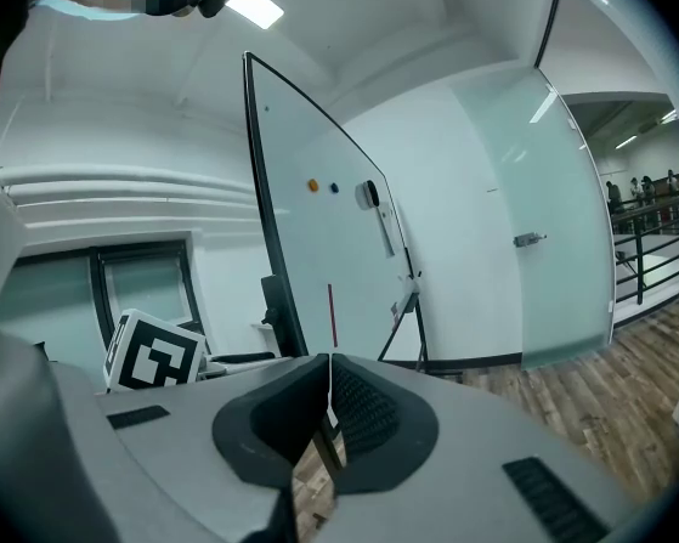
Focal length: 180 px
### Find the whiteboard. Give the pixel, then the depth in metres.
327,232, 0.41 m

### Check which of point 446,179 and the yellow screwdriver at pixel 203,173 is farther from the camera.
no yellow screwdriver visible

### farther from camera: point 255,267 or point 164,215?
point 255,267

